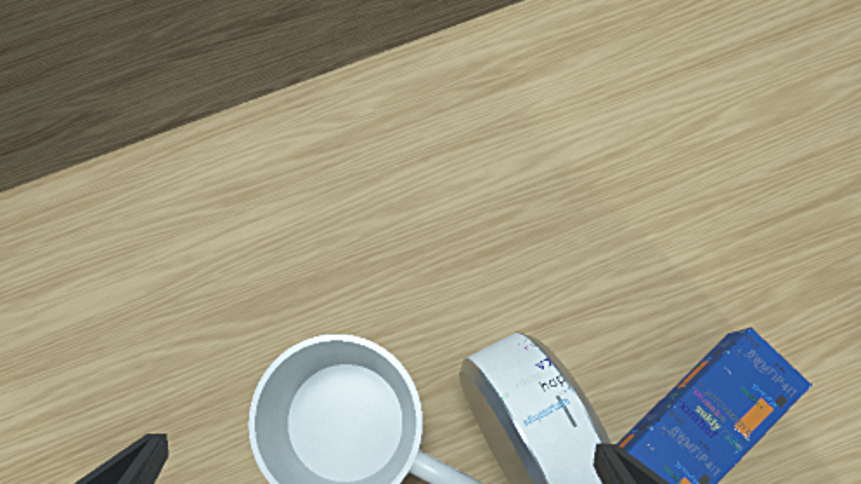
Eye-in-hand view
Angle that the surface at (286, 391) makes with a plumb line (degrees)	6
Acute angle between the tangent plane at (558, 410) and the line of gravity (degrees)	80
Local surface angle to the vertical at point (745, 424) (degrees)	90
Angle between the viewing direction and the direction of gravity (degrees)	16
